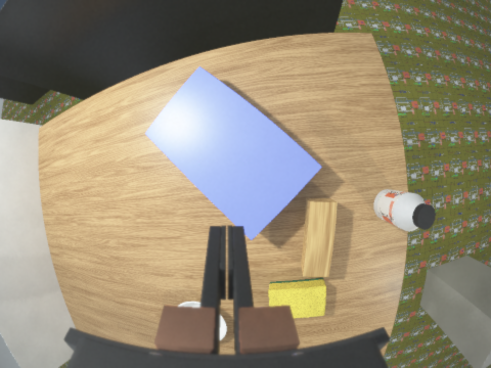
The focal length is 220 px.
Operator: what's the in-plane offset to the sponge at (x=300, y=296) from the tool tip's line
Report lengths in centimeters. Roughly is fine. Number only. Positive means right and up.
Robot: (12, -21)
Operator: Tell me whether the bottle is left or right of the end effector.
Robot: right
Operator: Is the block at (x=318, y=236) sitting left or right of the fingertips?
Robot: right
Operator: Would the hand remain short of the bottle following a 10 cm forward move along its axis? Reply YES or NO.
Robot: NO
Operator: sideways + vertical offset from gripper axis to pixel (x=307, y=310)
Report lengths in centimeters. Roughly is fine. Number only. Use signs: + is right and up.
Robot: (13, -23)
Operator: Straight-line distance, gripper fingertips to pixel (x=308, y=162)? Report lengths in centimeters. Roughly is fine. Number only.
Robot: 20
